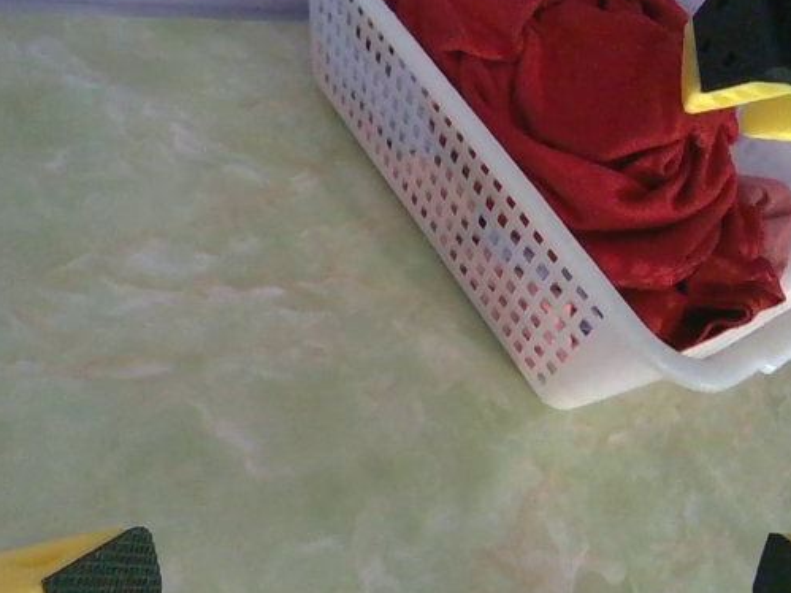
- Can you tell me the distance from the gripper's fingers to the white perforated plastic basket at (463, 203)?
- Roughly 23.1 cm.
